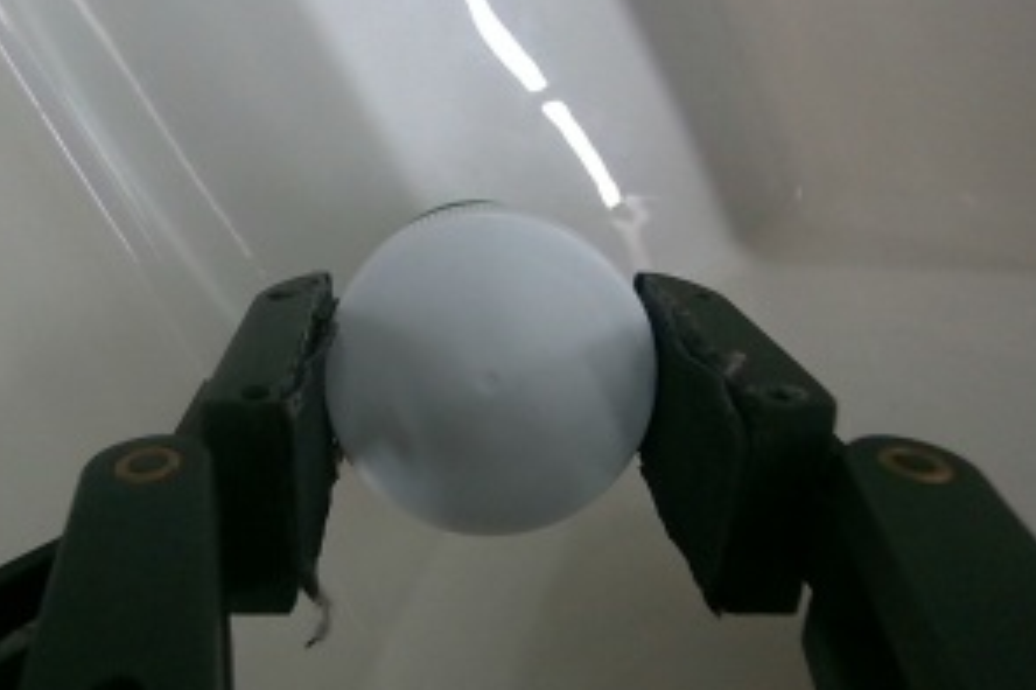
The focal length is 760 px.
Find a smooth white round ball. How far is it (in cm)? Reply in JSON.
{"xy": [491, 355], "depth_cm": 9.1}
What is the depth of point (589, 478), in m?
0.09
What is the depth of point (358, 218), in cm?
18.1
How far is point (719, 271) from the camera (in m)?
0.19
